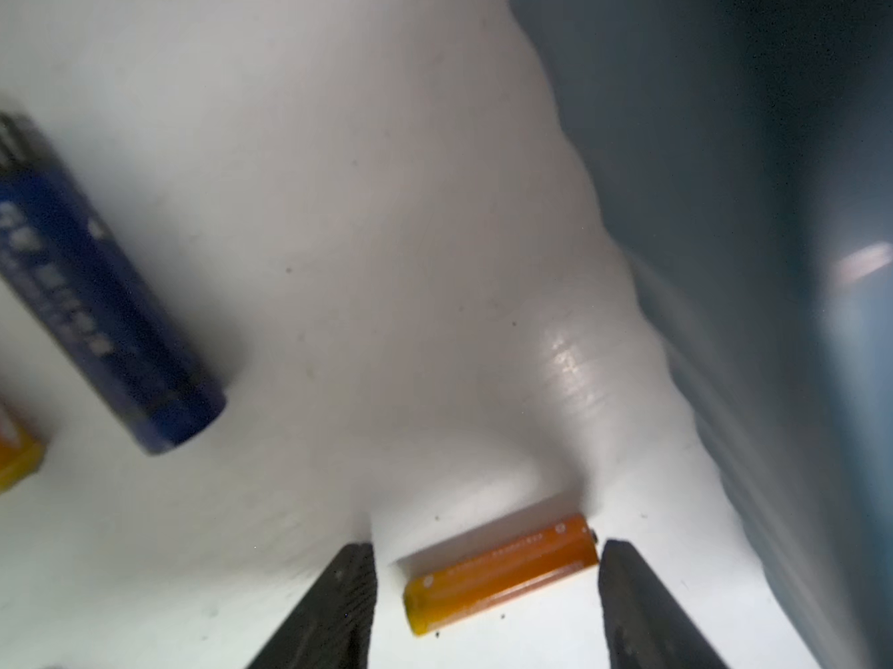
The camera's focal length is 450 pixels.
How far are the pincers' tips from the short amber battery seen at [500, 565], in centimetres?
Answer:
The gap is 0.6 centimetres.
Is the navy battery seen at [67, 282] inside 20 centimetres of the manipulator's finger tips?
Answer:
Yes
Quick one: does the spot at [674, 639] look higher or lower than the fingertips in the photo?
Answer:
In the photo, the spot at [674, 639] appears lower than the fingertips.
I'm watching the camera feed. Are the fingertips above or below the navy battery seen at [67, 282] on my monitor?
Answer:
The fingertips appear below the navy battery seen at [67, 282] in the photo.
